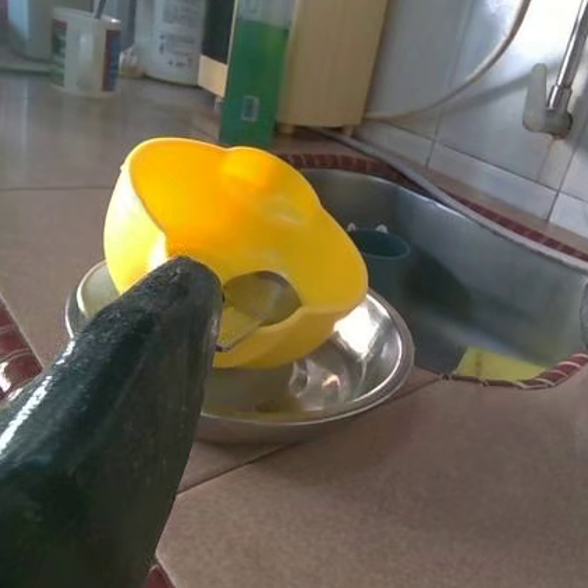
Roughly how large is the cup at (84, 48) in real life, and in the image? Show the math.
Physical size ≈ 9.8 cm
Endpoints: (82, 94), (87, 11)
Size in the image = sqrt((87 - 82)^2 + (94 - 11)^2) = 83 px
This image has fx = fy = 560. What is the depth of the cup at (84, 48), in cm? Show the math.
Depth = focal length * physical size / size in the image = 560 * 9.8 / 83 = 66.1 cm
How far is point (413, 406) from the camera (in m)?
0.268
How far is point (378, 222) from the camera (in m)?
0.709
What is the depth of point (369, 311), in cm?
28.1
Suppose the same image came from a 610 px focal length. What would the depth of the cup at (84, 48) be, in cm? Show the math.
Depth = focal length * physical size / size in the image = 610 * 9.8 / 83 = 72.0 cm
